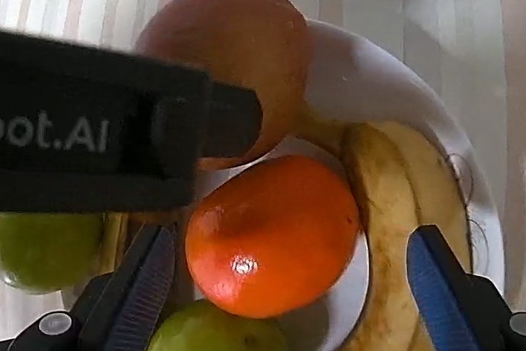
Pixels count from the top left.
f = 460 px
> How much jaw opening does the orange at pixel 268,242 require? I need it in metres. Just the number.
0.059
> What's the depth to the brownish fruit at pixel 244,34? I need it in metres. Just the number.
0.139
